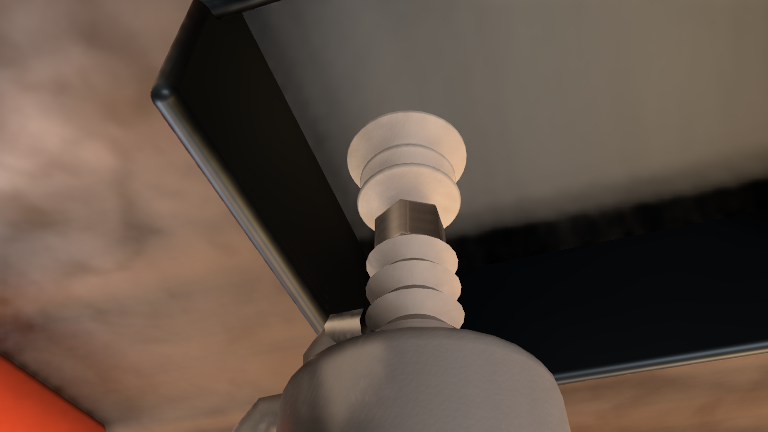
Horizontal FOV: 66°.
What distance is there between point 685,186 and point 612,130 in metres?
0.039

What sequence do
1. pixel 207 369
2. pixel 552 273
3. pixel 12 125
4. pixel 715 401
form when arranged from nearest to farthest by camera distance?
pixel 12 125 → pixel 552 273 → pixel 207 369 → pixel 715 401

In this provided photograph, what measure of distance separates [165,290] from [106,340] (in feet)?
0.176

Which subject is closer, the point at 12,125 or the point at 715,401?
the point at 12,125

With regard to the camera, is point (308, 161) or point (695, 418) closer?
point (308, 161)

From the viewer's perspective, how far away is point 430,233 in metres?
0.102

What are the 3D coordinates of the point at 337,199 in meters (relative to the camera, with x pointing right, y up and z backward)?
(-0.016, 0.006, -0.204)

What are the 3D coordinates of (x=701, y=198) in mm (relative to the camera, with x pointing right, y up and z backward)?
(110, 6, -205)

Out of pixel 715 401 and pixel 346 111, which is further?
pixel 715 401

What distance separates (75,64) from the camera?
0.175 meters

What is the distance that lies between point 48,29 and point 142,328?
15.0cm

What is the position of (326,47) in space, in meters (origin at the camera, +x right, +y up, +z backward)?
(-0.016, 0.046, -0.163)

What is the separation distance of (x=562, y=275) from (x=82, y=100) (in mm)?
172

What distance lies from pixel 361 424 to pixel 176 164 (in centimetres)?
15.9

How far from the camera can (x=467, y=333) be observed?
7.2 cm

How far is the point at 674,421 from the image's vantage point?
1.134 feet

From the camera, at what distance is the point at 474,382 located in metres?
0.067

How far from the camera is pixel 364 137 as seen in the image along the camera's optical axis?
0.118 meters

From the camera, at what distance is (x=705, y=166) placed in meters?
0.195

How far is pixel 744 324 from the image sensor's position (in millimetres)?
184

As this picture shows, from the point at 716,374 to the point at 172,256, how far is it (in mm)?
275

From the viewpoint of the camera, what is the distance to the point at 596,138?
0.611 feet

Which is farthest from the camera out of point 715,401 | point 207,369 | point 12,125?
point 715,401
